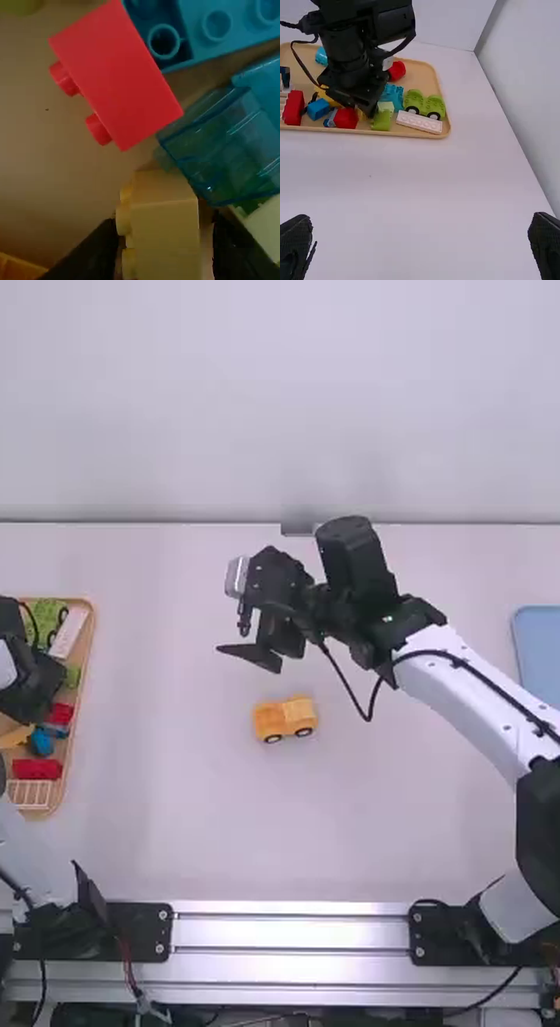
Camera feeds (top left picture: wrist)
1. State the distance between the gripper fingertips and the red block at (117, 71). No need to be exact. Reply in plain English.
The gap between the jaw tips and the red block at (117, 71) is about 7 centimeters.
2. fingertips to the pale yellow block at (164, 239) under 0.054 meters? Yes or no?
yes
